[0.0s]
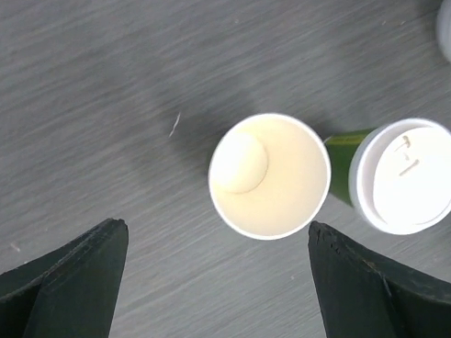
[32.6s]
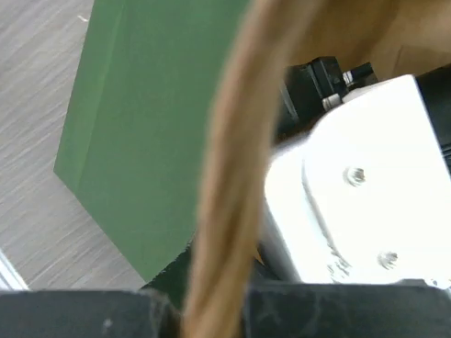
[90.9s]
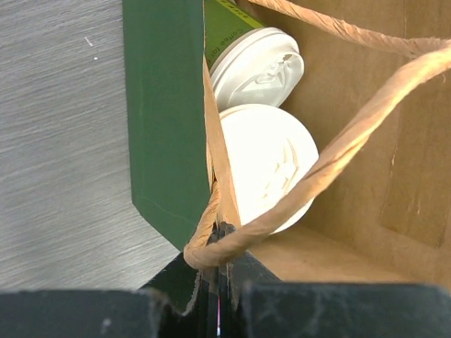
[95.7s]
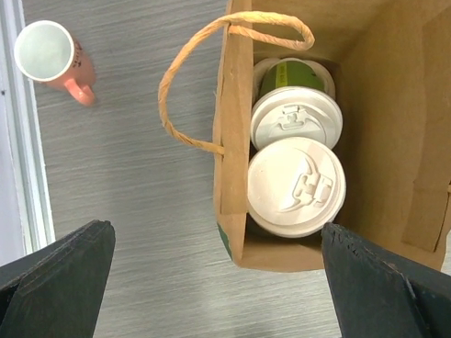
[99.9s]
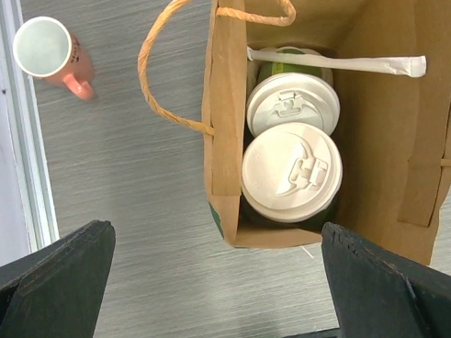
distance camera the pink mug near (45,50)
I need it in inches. 17.0 inches
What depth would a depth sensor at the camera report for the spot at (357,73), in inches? 14.1 inches
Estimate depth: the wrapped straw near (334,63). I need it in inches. 11.7 inches
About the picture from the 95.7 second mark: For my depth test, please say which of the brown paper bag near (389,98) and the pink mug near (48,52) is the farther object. the pink mug
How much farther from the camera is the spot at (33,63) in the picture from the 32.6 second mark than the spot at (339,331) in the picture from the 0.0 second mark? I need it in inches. 11.5 inches
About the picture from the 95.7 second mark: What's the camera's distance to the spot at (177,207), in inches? 18.4 inches
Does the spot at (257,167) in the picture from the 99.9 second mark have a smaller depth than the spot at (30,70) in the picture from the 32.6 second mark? yep
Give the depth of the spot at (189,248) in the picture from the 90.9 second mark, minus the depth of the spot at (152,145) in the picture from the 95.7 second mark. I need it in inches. -14.5 inches
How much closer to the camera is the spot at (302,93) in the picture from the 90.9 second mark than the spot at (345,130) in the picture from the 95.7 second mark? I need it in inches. 3.6 inches
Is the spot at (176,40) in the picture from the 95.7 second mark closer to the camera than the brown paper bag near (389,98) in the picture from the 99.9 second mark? nope
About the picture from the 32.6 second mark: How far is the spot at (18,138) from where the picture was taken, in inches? 16.1 inches
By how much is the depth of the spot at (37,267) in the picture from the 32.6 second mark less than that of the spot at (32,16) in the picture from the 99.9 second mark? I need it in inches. 3.4 inches
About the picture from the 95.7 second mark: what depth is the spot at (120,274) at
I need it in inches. 18.2 inches
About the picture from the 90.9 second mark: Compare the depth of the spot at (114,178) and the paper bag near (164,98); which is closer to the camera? the paper bag near (164,98)
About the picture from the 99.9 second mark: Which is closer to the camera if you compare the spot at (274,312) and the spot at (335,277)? the spot at (335,277)
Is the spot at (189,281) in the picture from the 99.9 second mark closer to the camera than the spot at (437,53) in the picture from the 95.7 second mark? nope
